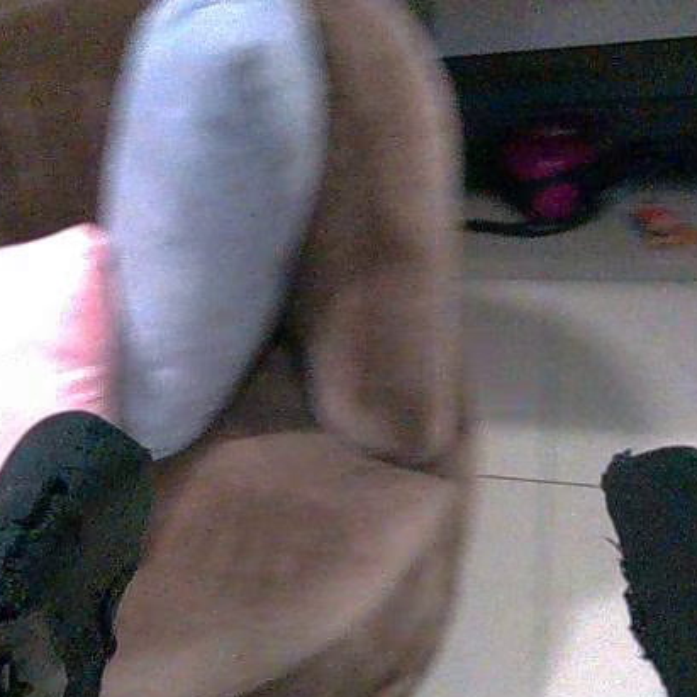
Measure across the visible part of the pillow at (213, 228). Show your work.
Physical span ≈ 15.1 cm
Edge pixels: (107, 228), (304, 228)
Apparent span = 304 - 107 = 197 px
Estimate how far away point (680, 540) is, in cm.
8.4
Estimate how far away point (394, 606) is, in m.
0.563
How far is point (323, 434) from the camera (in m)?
0.637
